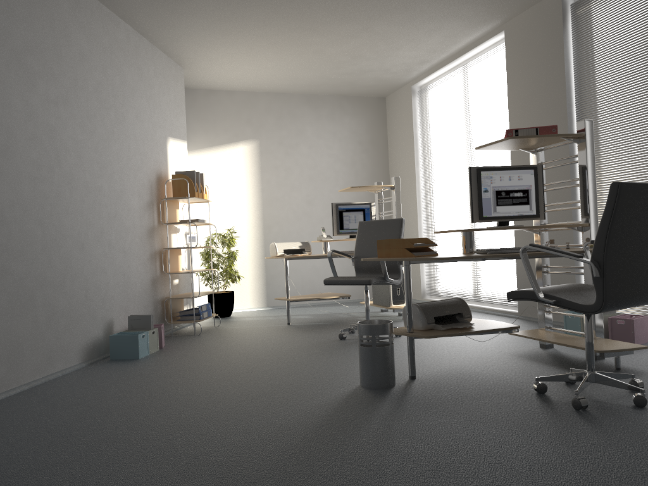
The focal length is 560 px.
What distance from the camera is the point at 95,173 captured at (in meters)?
4.57

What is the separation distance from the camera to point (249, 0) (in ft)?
16.1

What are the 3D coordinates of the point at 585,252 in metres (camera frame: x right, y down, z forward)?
(1.45, 0.05, 3.13)

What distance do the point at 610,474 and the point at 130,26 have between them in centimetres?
525

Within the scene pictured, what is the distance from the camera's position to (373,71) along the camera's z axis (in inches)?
278

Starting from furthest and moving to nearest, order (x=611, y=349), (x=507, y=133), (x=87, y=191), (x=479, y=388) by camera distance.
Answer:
1. (x=87, y=191)
2. (x=507, y=133)
3. (x=611, y=349)
4. (x=479, y=388)

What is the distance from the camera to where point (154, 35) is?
18.3 feet

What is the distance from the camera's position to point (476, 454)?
2151mm

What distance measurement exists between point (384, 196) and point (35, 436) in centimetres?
631

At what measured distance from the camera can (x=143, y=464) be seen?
2.21 meters

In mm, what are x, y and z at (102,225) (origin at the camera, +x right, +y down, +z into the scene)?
(-1834, -144, 4654)

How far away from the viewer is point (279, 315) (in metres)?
6.89

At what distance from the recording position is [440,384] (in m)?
3.22

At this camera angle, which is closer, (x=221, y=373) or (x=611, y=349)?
(x=611, y=349)

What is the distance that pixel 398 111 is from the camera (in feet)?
26.2

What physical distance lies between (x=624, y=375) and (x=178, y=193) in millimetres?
4362

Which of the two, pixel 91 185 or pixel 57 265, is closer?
pixel 57 265

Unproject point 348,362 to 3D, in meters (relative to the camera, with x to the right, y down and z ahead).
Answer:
(0.17, 0.84, 3.92)

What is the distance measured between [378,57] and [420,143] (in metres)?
1.45

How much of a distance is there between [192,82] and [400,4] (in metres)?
3.14

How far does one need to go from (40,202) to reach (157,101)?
2319 millimetres

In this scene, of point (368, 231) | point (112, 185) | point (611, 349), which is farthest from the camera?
point (368, 231)

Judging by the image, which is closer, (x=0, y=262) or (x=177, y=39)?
(x=0, y=262)
